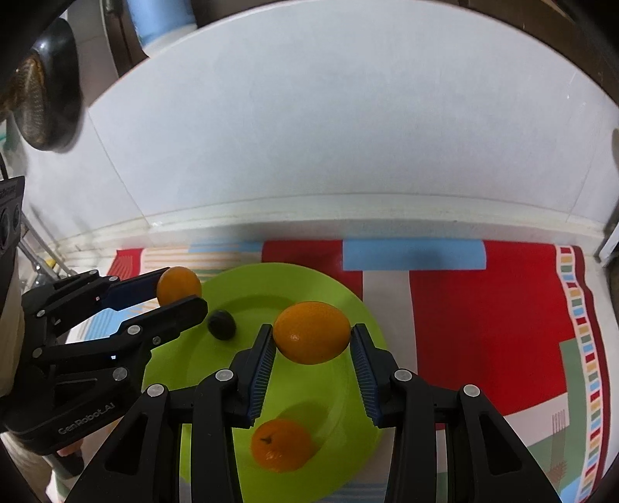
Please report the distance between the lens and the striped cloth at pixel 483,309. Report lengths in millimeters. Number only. 179
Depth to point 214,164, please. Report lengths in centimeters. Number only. 20.6
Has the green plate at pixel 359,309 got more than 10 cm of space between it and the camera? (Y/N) Y.
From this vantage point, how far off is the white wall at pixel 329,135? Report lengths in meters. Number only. 0.175
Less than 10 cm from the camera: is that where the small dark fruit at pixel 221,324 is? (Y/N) N.
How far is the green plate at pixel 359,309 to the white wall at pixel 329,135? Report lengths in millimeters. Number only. 145
